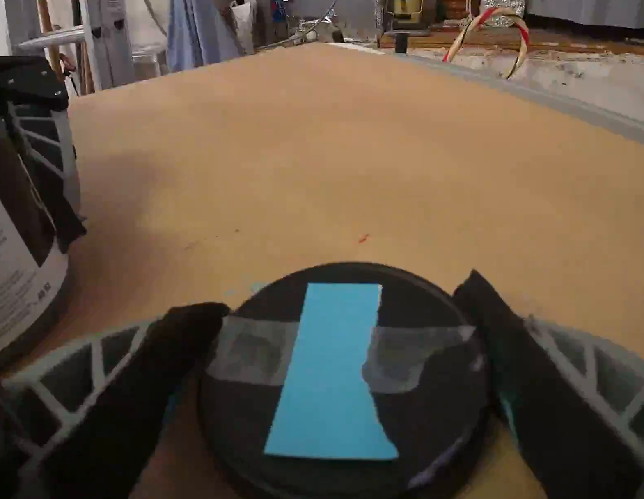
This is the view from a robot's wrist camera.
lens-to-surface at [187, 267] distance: 151 mm.
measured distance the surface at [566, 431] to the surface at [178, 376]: 85 mm.
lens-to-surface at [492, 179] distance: 176 mm.
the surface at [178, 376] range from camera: 98 mm.
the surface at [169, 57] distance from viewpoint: 1055 mm.
